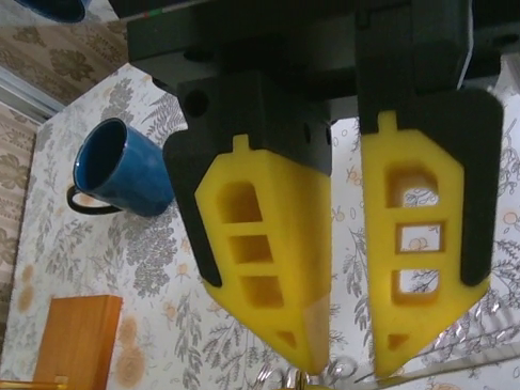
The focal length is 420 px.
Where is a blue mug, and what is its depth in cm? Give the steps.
Location: (120, 166)
Edges: (119, 211), (123, 123)
Size in the image = √((123 − 119)² + (211 − 123)²) = 88 px
Real size ≈ 9.6 cm
Depth = focal length × real size / size in the image = 420 × 9.6 / 88 = 45.8 cm
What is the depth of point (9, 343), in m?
0.590
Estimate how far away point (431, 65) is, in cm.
7.4
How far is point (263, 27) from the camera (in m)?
0.082
